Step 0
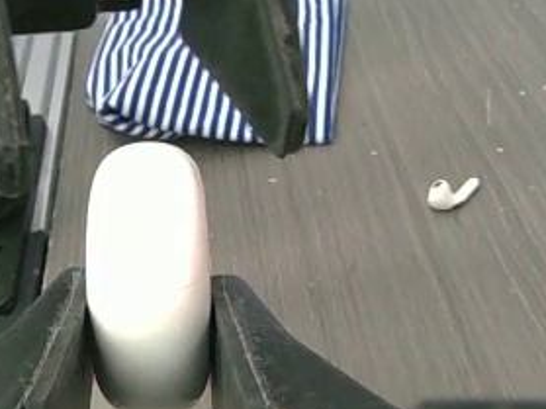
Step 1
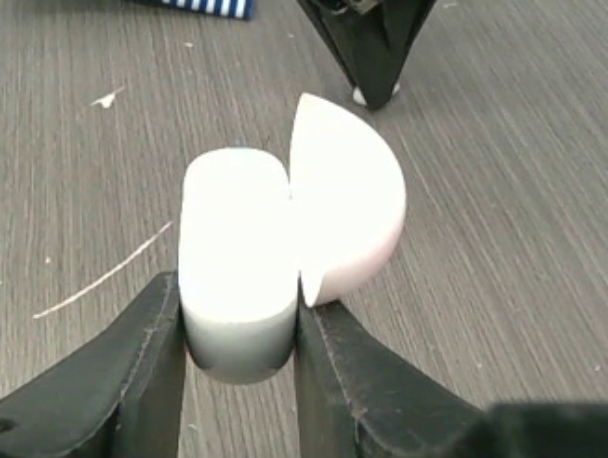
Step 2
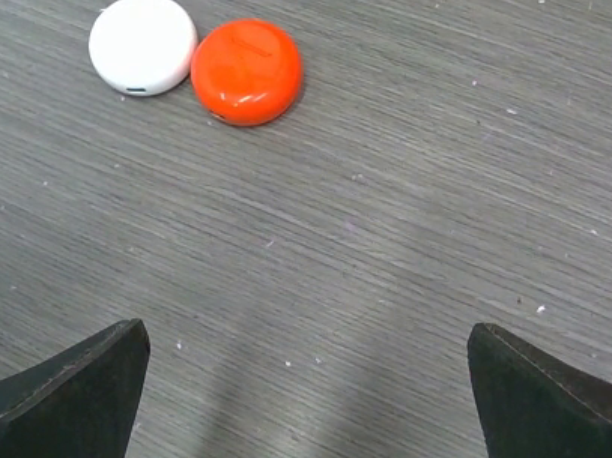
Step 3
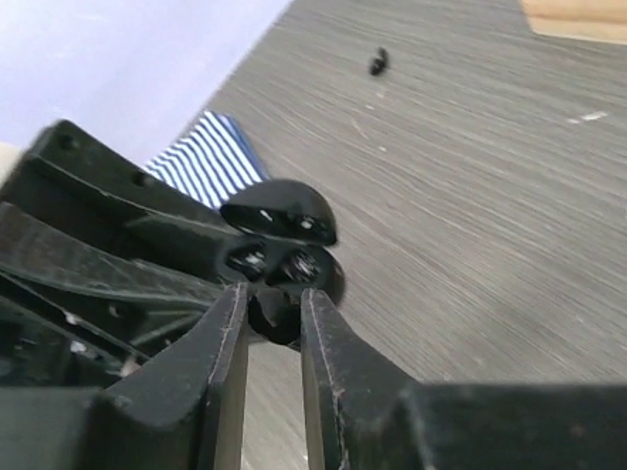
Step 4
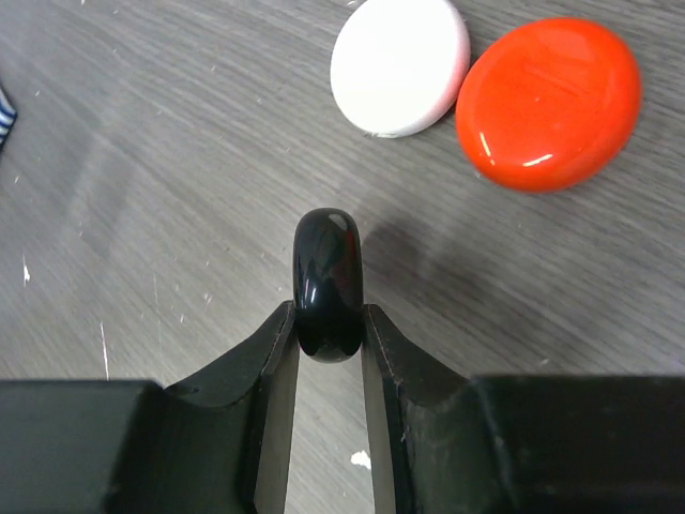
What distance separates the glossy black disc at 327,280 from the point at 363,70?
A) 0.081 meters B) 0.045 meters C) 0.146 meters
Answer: A
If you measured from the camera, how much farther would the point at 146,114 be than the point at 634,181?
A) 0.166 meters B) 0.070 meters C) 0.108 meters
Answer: C
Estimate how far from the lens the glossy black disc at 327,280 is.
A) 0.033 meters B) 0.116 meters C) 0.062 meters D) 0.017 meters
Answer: B
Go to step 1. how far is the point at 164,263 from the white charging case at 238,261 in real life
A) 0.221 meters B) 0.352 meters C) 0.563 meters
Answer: A
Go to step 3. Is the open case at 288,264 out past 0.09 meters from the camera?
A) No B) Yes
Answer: B
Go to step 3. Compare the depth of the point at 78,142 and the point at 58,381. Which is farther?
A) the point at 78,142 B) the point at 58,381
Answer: B
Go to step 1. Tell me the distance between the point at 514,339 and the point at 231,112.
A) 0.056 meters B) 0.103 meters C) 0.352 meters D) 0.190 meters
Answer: D
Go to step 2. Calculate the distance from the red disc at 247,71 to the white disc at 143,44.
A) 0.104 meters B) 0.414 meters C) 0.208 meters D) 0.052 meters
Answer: D
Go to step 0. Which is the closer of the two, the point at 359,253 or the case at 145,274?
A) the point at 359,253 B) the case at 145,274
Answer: B
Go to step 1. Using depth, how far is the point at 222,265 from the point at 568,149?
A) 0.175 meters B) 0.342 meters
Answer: B
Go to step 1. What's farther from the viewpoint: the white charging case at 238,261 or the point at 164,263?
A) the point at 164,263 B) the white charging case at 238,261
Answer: A
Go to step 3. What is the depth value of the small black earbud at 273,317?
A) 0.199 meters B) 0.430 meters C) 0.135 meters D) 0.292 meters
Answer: A
